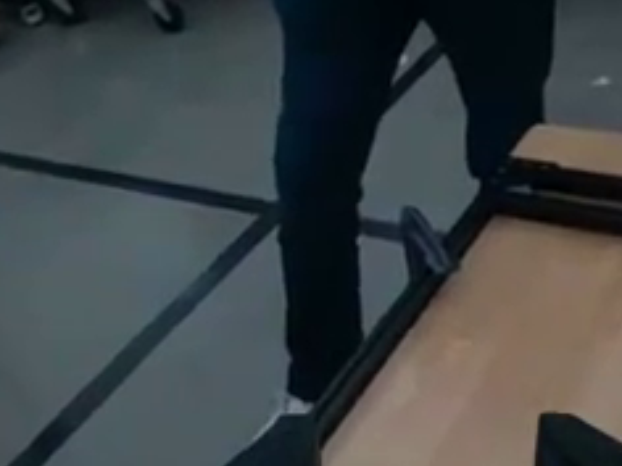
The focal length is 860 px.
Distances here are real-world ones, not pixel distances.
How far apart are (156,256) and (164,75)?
1177mm

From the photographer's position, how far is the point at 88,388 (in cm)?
190.4

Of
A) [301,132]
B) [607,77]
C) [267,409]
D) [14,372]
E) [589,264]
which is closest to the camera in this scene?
[589,264]

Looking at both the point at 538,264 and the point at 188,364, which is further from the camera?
the point at 188,364

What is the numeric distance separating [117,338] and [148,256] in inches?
12.38

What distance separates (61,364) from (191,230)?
545 mm

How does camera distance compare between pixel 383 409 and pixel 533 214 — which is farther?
pixel 533 214

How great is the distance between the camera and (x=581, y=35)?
9.549 feet

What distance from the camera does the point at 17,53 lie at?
3702mm

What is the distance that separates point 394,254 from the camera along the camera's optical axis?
208.1 centimetres

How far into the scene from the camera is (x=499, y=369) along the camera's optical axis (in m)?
0.69

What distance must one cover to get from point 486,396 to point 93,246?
1.87m

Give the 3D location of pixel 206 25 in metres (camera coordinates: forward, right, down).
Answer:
(3.584, -0.420, -0.841)

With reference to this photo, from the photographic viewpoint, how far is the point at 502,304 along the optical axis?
2.501 feet

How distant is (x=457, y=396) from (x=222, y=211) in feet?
5.82

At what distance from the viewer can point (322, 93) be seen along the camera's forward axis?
1.27 meters

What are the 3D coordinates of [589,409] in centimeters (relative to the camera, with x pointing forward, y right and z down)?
(64.2, 21.5, 13.7)

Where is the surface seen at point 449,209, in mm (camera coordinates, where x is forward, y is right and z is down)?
(2220, 361, -59)

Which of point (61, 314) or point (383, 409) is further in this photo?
point (61, 314)

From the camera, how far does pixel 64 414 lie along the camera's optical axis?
1852mm

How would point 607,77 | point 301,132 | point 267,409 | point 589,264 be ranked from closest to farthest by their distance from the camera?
1. point 589,264
2. point 301,132
3. point 267,409
4. point 607,77

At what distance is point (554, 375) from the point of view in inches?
26.77

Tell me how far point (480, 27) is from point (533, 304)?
0.57 meters
